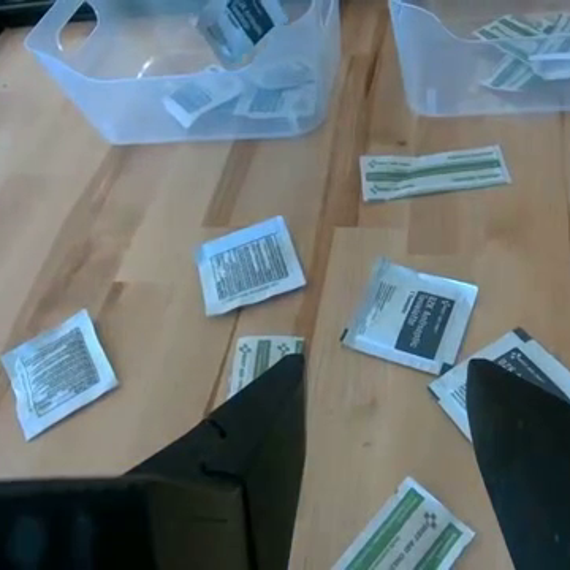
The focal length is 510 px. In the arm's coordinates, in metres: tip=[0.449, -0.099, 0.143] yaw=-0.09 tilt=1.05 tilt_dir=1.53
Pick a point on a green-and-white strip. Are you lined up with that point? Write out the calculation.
Green-and-white strip: pixel (415, 537)
Going straight down, the gripper lands at: (401, 537)
Offset right in the image ≈ 0.005 m
Offset up in the image ≈ -0.001 m
Image right, in the arm's axes = (cos(yaw), sin(yaw)) = (cos(-0.09), sin(-0.09)) = (0.996, -0.090)
Image up, in the arm's axes = (-sin(yaw), cos(yaw)) = (0.090, 0.996)
Move = offset right × image right + offset up × image up = 0.005 × (0.996, -0.090) + (-0.001) × (0.090, 0.996) = (0.005, -0.001) m
New position = tip + move = (0.449, -0.099) + (0.005, -0.001) = (0.454, -0.100) m
Distance to move = √(0.005² + (-0.001)²) = 0.005 m
Lined up (within 0.02 m)? 0.005 < 0.02, so yes
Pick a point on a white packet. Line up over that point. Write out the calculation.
White packet: pixel (60, 372)
Going straight down, the gripper lands at: (401, 537)
Offset right in the image ≈ -0.175 m
Offset up in the image ≈ 0.086 m
Image right, in the arm's axes = (cos(yaw), sin(yaw)) = (cos(-0.09), sin(-0.09)) = (0.996, -0.090)
Image up, in the arm's axes = (-sin(yaw), cos(yaw)) = (0.090, 0.996)
Move = offset right × image right + offset up × image up = -0.175 × (0.996, -0.090) + 0.086 × (0.090, 0.996) = (-0.167, 0.101) m
New position = tip + move = (0.449, -0.099) + (-0.167, 0.101) = (0.282, 0.002) m
Distance to move = √((-0.167)² + 0.101²) = 0.195 m
Lined up to begin with (within 0.02 m)? 0.195 ≥ 0.02, so no
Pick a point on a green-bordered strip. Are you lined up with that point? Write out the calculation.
Green-bordered strip: pixel (374, 547)
Going straight down, the gripper lands at: (401, 537)
Offset right in the image ≈ -0.011 m
Offset up in the image ≈ -0.003 m
Image right, in the arm's axes = (cos(yaw), sin(yaw)) = (cos(-0.09), sin(-0.09)) = (0.996, -0.090)
Image up, in the arm's axes = (-sin(yaw), cos(yaw)) = (0.090, 0.996)
Move = offset right × image right + offset up × image up = -0.011 × (0.996, -0.090) + (-0.003) × (0.090, 0.996) = (-0.011, -0.002) m
New position = tip + move = (0.449, -0.099) + (-0.011, -0.002) = (0.438, -0.101) m
Distance to move = √((-0.011)² + (-0.002)²) = 0.011 m
Lined up (within 0.02 m)? 0.011 < 0.02, so yes
